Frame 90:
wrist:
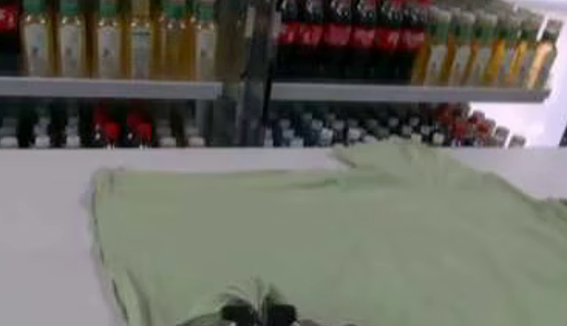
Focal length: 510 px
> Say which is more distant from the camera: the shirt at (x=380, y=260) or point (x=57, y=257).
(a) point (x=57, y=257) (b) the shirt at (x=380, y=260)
(b) the shirt at (x=380, y=260)
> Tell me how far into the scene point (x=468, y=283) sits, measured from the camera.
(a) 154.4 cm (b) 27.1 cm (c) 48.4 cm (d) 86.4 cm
(c) 48.4 cm
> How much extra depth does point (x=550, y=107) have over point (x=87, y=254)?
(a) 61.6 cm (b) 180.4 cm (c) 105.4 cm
(b) 180.4 cm
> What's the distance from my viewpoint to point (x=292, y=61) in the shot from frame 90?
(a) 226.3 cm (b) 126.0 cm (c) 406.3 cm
(b) 126.0 cm
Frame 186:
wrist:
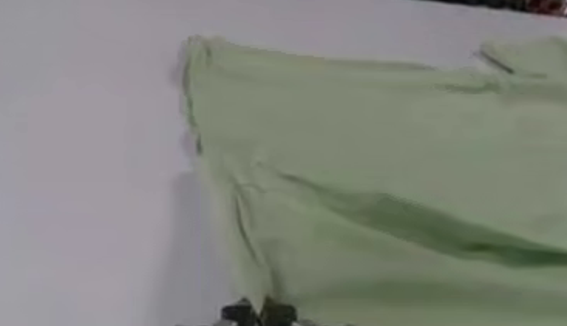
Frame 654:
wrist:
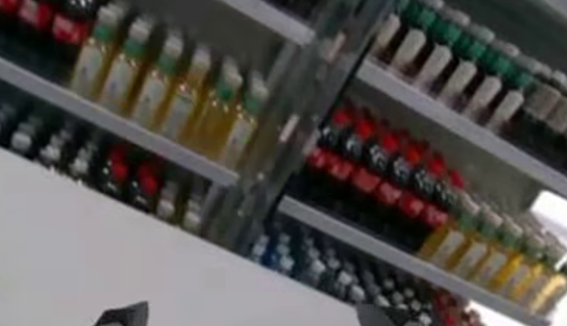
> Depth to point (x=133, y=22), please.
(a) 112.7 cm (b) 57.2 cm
(a) 112.7 cm
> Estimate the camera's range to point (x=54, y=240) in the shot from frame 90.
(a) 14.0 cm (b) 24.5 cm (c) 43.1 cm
(c) 43.1 cm
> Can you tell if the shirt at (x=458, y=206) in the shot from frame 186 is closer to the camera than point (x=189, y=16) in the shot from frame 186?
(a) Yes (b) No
(a) Yes
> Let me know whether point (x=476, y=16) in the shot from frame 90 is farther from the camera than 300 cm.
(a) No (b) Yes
(a) No
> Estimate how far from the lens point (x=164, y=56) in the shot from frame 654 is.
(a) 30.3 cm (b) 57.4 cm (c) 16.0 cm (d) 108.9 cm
(d) 108.9 cm
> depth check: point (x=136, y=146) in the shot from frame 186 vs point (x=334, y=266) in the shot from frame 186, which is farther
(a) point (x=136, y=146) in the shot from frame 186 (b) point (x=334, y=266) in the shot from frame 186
(a) point (x=136, y=146) in the shot from frame 186
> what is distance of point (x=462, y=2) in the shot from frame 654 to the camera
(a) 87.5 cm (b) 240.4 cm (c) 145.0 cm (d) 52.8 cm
(c) 145.0 cm
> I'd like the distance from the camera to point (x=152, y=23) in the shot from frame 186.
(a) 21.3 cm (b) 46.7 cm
(b) 46.7 cm
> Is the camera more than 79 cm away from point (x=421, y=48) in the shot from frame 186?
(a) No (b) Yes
(a) No
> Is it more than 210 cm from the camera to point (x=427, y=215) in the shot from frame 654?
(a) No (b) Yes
(a) No
